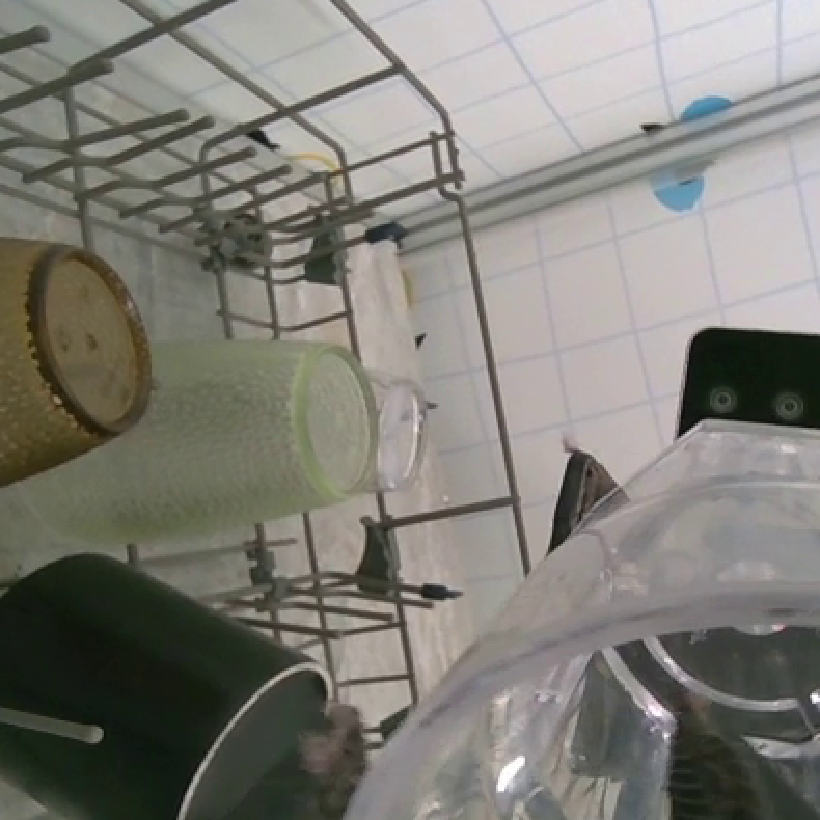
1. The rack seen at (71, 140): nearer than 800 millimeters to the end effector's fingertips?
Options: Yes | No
Yes
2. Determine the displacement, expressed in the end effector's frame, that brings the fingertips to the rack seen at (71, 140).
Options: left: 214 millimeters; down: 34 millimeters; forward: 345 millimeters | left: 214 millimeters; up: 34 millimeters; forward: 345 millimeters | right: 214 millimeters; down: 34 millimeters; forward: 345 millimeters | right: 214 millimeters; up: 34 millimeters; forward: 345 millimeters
left: 214 millimeters; up: 34 millimeters; forward: 345 millimeters
